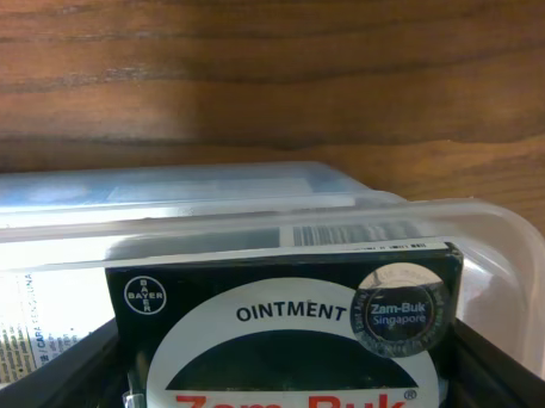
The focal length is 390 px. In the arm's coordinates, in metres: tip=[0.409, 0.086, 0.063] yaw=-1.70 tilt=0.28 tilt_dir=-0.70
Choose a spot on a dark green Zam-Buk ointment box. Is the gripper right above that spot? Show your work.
Dark green Zam-Buk ointment box: at (270, 313)
Spot straight below the gripper: (287, 333)
Error right in the image: about -0.006 m
Error up in the image: about 0.018 m
Image right, in the arm's axes = (cos(yaw), sin(yaw)) = (cos(-1.70), sin(-1.70)) = (-0.129, -0.992)
Image up, in the arm's axes = (-sin(yaw), cos(yaw)) = (0.992, -0.129)
Move = error right * image right + error up * image up = -0.006 * (-0.129, -0.992) + 0.018 * (0.992, -0.129) = (0.019, 0.004) m
New position = tip + move = (0.409, 0.086) + (0.019, 0.004) = (0.428, 0.090) m
Distance to move = sqrt(0.019^2 + 0.004^2) = 0.019 m
Lined up (within 0.02 m)? 0.019 < 0.02, so yes
